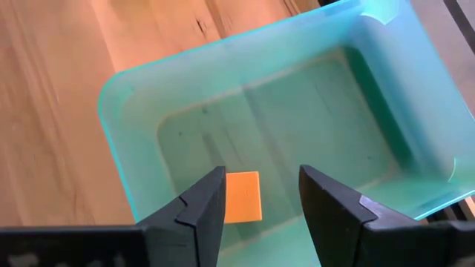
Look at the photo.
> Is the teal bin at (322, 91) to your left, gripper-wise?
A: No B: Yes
A
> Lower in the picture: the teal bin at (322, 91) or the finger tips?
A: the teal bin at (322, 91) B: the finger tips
B
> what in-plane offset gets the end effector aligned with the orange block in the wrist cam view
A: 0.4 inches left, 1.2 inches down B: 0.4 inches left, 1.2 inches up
A
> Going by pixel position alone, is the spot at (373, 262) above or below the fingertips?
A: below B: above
A
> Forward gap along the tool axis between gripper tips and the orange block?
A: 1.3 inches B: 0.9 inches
A
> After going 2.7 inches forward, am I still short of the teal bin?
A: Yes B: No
A
